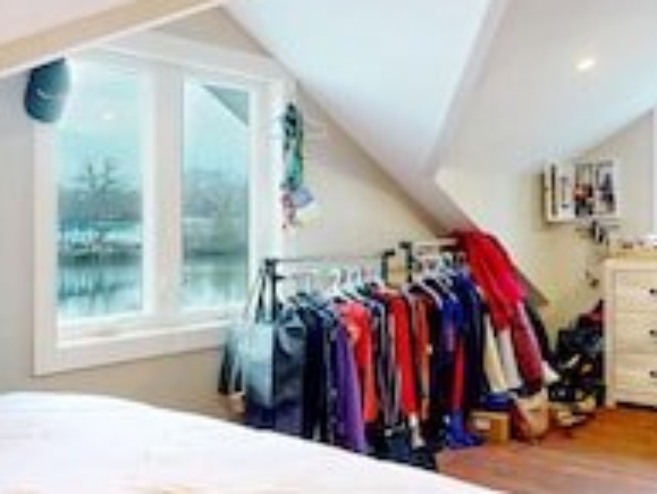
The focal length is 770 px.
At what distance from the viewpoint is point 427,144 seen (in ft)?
12.3

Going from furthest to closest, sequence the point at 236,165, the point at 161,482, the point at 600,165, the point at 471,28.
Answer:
the point at 600,165 > the point at 236,165 > the point at 471,28 > the point at 161,482

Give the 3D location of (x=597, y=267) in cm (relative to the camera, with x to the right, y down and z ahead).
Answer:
(188, 13, 509)

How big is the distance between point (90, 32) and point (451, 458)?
2677 mm

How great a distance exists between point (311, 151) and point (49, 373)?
1.63 metres

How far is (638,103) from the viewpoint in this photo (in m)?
4.65

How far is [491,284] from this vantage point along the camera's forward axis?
4.31m

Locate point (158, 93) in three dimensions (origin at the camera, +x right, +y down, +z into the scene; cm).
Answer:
(-66, -63, 316)

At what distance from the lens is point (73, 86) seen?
2.88 m

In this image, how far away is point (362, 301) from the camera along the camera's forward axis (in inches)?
140

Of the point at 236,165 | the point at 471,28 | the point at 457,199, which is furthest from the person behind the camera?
the point at 457,199

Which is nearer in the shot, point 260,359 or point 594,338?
point 260,359

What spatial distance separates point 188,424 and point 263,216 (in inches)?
71.7

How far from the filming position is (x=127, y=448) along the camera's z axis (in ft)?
5.57

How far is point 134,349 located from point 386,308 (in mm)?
1156

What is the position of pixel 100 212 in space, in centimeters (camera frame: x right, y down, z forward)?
(-84, -14, 305)

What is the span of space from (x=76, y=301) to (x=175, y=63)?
1.01 metres

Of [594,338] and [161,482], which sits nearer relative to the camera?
[161,482]

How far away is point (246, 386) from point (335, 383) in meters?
0.37

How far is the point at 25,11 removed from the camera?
1930 millimetres

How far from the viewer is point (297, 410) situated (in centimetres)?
318

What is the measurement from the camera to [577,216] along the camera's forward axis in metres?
5.01

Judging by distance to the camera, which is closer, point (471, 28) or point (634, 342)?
point (471, 28)
